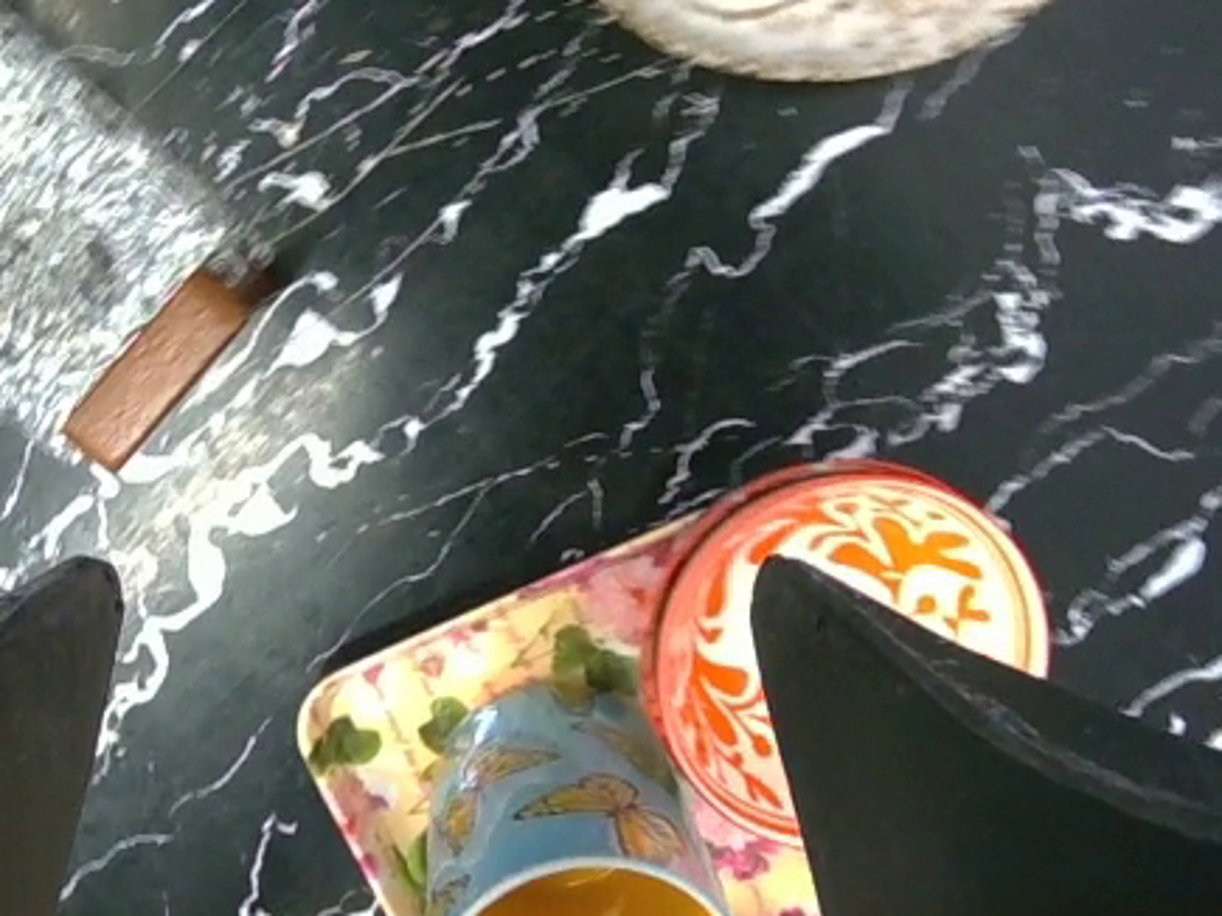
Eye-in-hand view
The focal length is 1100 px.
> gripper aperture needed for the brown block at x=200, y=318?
1.8 cm
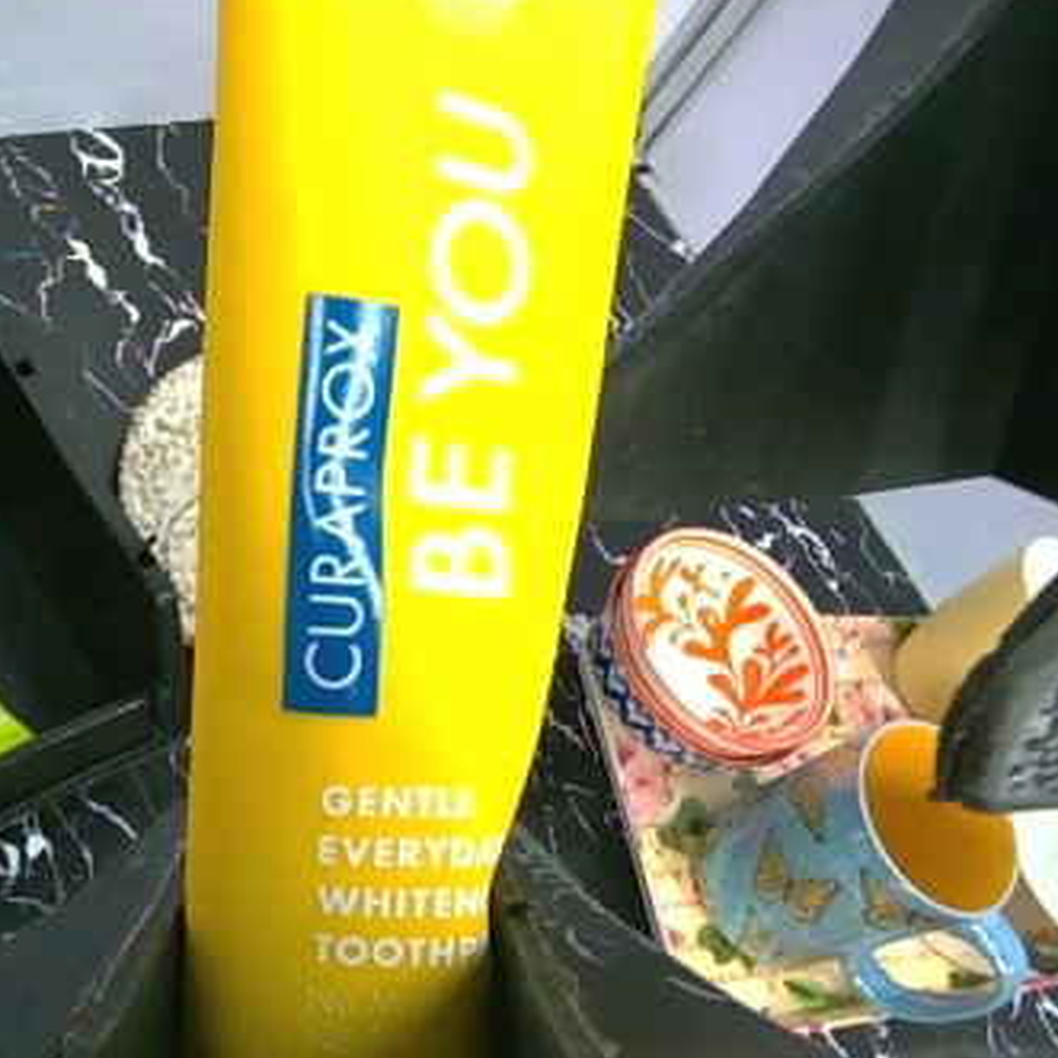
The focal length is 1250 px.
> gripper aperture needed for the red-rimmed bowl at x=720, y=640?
11.7 cm
